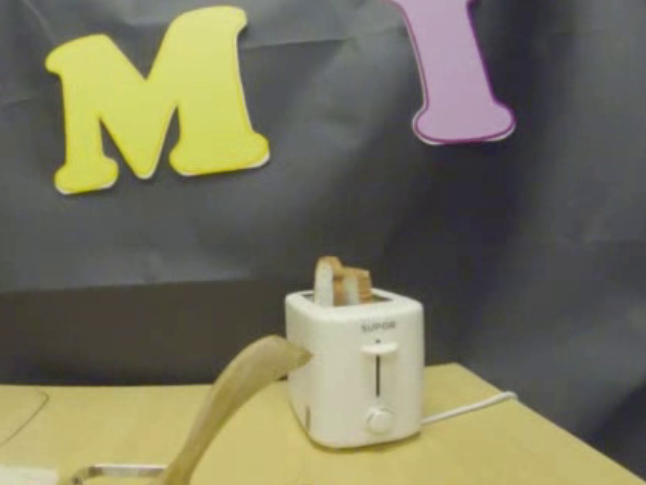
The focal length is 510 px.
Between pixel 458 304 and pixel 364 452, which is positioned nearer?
pixel 364 452

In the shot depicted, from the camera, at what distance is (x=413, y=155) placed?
0.685m

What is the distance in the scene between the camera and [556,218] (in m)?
0.686

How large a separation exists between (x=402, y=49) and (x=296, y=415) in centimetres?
57.3

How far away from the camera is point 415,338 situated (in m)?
0.503

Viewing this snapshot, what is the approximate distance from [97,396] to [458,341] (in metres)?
0.545

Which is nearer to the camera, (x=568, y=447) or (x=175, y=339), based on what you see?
(x=568, y=447)

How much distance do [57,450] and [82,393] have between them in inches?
8.71

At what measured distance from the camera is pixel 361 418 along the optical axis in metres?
0.480

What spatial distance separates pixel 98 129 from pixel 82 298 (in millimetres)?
306

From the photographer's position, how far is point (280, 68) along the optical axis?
70.0 centimetres

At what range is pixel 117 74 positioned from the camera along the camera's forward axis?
72.5cm

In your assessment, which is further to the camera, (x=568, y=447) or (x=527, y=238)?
(x=527, y=238)

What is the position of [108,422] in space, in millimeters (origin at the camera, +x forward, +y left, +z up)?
(548, 258, -254)

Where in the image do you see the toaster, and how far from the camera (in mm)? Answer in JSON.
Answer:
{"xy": [359, 369], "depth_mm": 483}

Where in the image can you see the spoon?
(206,438)

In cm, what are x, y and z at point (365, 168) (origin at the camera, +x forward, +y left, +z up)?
(68.7, -6.3, 11.5)

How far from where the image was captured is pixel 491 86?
26.31 inches

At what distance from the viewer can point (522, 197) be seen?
2.262 feet
